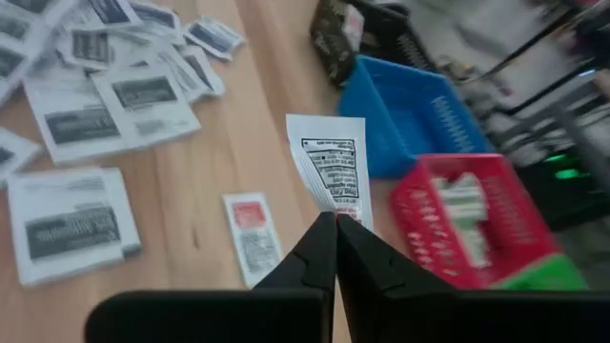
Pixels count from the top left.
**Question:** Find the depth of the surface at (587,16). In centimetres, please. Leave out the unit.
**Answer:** 230.0

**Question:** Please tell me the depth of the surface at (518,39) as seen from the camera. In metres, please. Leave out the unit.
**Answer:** 4.101

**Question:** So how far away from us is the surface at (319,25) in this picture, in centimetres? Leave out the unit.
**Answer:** 34.4

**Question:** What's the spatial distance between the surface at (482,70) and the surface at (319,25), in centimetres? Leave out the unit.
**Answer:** 373.9

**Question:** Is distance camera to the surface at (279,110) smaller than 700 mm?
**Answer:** yes

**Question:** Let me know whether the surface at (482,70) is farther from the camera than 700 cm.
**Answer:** no

